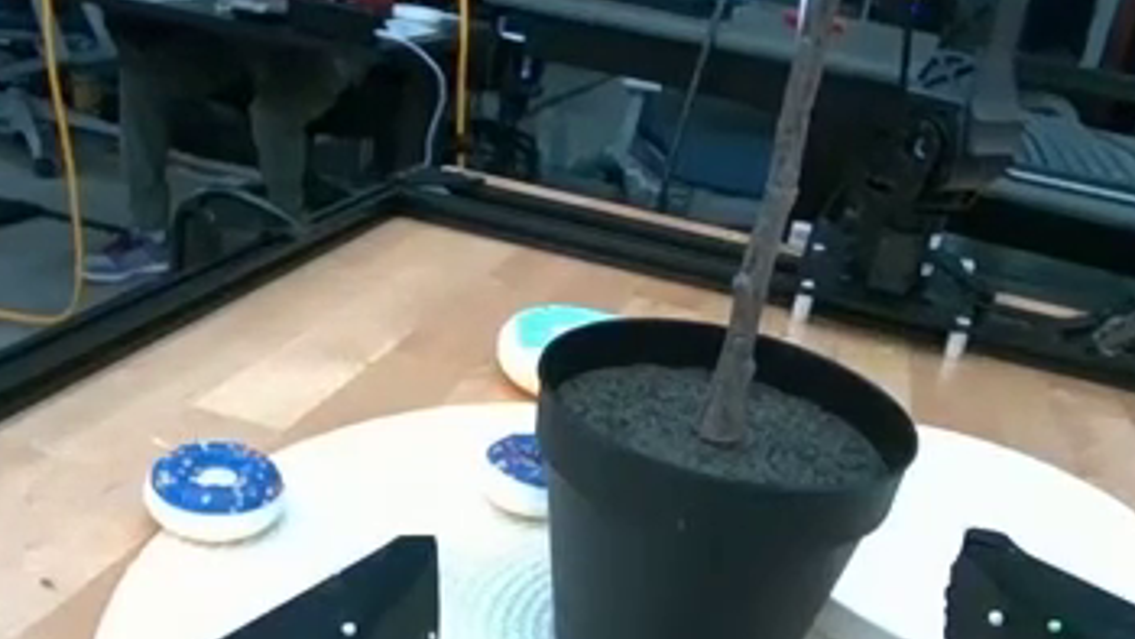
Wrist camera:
How wide does the hand have to open to take the blue-iced donut located at (215, 484)?
Something like 1.9 inches.

How far does the camera sit from the blue-iced donut located at (215, 484)?
The blue-iced donut located at (215, 484) sits about 15.3 inches away.

